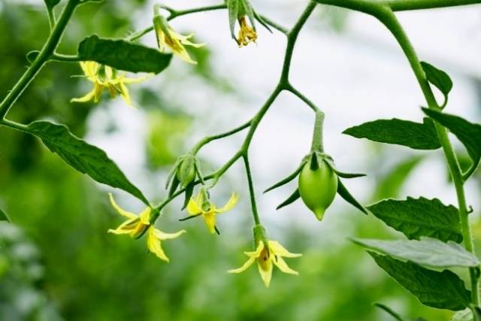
Q: which is nearer, the green leaf at (423, 252) or the young fruit at (318, 187)
A: Pretty sure it's the green leaf.
Q: What's the distance from my viewpoint to the drooping leaf at (83, 155)? No need to be exact.
A: Maybe 36cm.
Q: Tell me the distance between the drooping leaf at (83, 155) and the yellow petal at (155, 245). No need to be exact.
A: They're about 6cm apart.
Q: The green stem at (442, 135) — depth? No need to be exact.
A: The camera is 38cm from the green stem at (442, 135).
Q: what depth is the yellow petal at (155, 245) at
No need to be exact.
A: I'd estimate 41cm.
Q: Camera distance of the yellow flower at (141, 227)? No need to be exact.
A: 41cm from the camera.
Q: Please report the distance between the lens and pixel (409, 230). No need to be exact.
A: Looks like 38cm.
